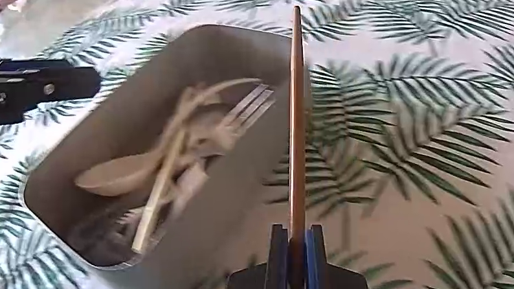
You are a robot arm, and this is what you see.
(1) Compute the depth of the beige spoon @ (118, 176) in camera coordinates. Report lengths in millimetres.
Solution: 250 mm
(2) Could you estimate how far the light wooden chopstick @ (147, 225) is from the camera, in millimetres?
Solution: 213 mm
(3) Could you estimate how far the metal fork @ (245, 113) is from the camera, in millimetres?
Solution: 281 mm
